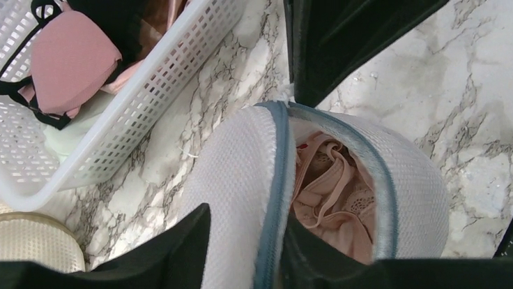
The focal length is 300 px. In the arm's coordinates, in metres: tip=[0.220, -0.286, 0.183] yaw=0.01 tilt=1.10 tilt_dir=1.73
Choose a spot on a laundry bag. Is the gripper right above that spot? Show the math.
Laundry bag: at (2, 235)
Going straight down, the gripper lands at: (292, 222)
Error right in the picture ~ -0.288 m
Error up in the picture ~ -0.012 m
Picture right, in the arm's axes = (cos(yaw), sin(yaw)) = (cos(0.01), sin(0.01)) = (1.000, 0.010)
Picture up, in the arm's axes = (-sin(yaw), cos(yaw)) = (-0.010, 1.000)
Move = error right * picture right + error up * picture up = -0.288 * (1.000, 0.010) + (-0.012) * (-0.010, 1.000) = (-0.288, -0.015) m
Target = tip + move = (0.220, -0.286) + (-0.288, -0.015) = (-0.068, -0.301) m
Distance to move = sqrt((-0.288)**2 + (-0.015)**2) = 0.288 m
Lined up (within 0.02 m)? 0.288 >= 0.02, so no
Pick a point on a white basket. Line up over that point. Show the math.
White basket: at (0, 136)
Going straight down, the gripper lands at: (292, 222)
Error right in the picture ~ -0.316 m
Error up in the picture ~ 0.097 m
Picture right, in the arm's axes = (cos(yaw), sin(yaw)) = (cos(0.01), sin(0.01)) = (1.000, 0.010)
Picture up, in the arm's axes = (-sin(yaw), cos(yaw)) = (-0.010, 1.000)
Move = error right * picture right + error up * picture up = -0.316 * (1.000, 0.010) + 0.097 * (-0.010, 1.000) = (-0.317, 0.094) m
Target = tip + move = (0.220, -0.286) + (-0.317, 0.094) = (-0.097, -0.192) m
Distance to move = sqrt((-0.317)**2 + 0.094**2) = 0.331 m
Lined up before the move (within 0.02 m)? 0.331 >= 0.02, so no
